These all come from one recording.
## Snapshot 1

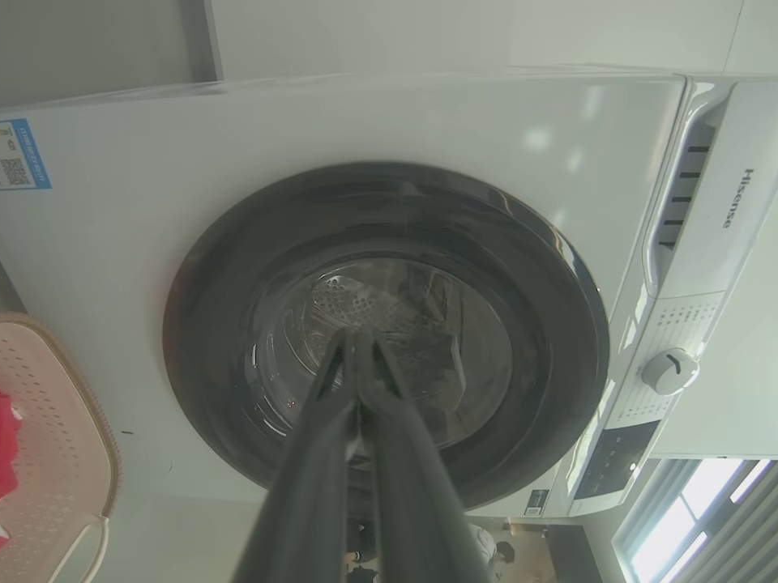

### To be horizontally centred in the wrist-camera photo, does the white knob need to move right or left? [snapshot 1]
left

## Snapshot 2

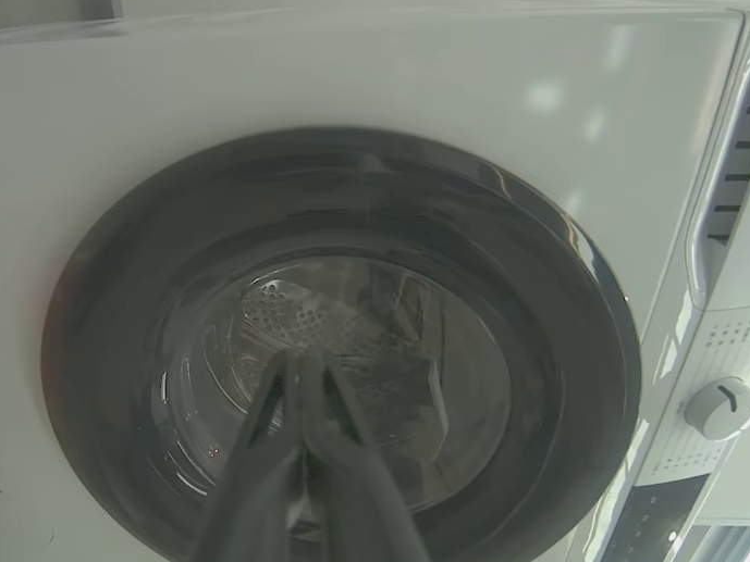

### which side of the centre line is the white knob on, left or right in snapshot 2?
right

